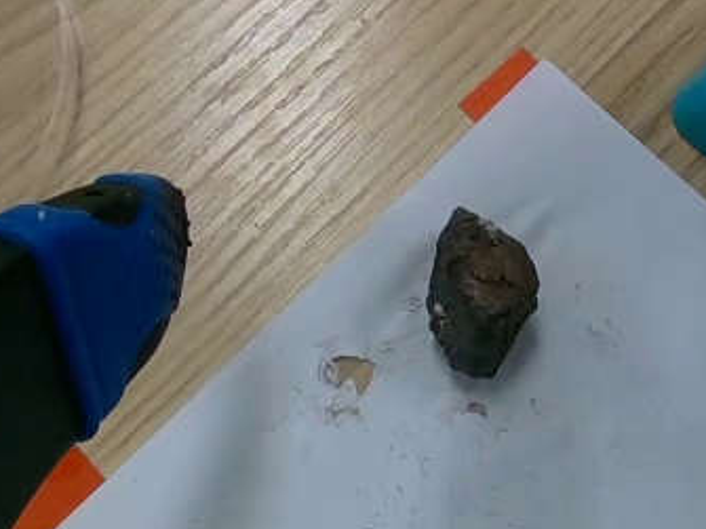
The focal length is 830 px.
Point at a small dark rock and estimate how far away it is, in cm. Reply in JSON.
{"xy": [481, 285], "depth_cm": 13.7}
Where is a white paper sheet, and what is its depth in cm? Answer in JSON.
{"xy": [683, 511], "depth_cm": 14.7}
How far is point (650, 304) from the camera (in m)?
0.158
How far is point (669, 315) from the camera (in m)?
0.157
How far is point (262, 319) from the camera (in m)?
0.156
